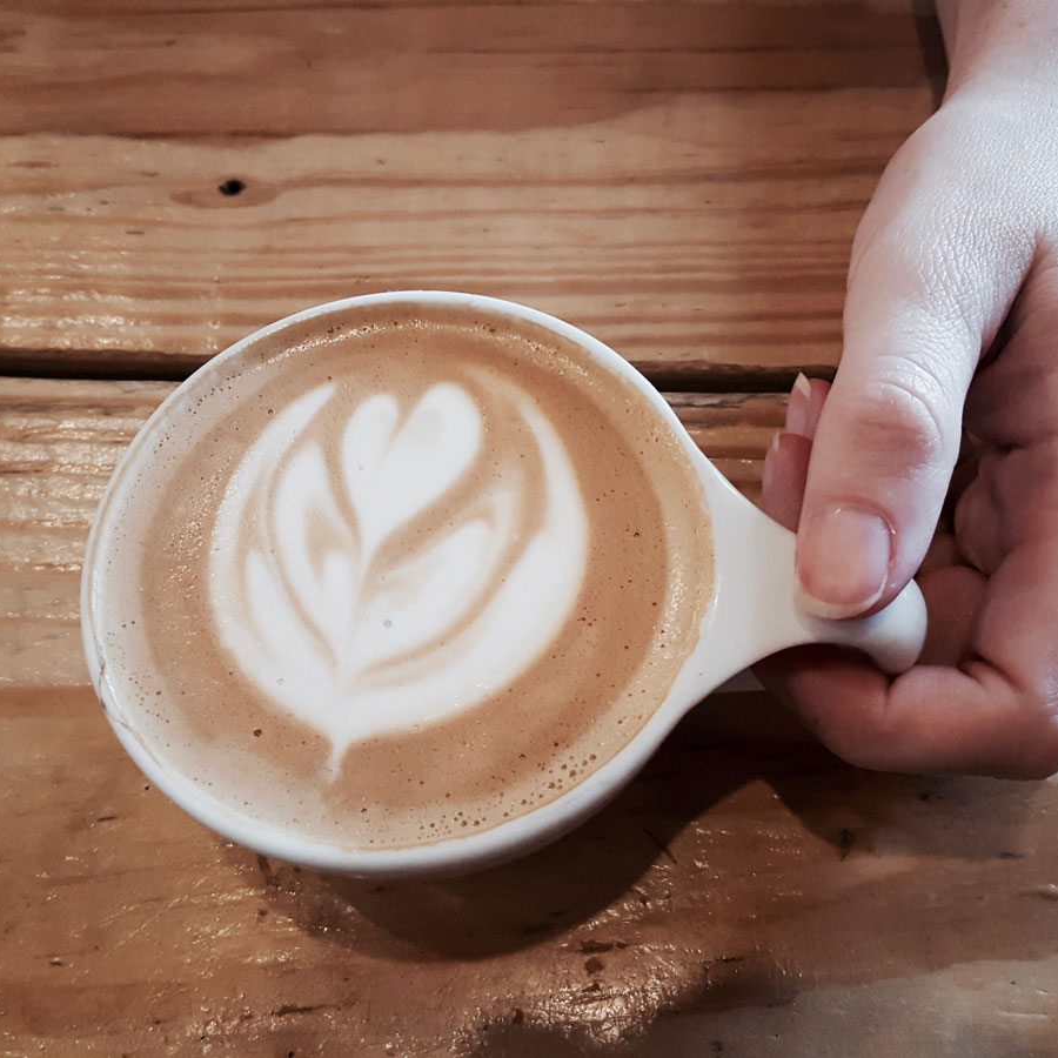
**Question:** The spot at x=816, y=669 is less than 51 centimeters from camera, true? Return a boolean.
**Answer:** True

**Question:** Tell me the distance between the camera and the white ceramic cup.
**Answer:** Approx. 18.9 centimeters.

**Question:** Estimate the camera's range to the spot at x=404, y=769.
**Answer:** Approx. 19.1 centimeters.

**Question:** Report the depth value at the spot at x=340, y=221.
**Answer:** Approx. 27.7 centimeters.

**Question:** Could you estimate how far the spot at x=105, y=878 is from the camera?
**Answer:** Approx. 21.8 centimeters.

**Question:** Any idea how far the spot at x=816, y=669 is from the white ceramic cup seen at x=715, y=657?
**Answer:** Approx. 2.5 centimeters.

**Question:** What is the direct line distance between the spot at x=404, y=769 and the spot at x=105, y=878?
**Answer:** Approx. 7.0 centimeters.

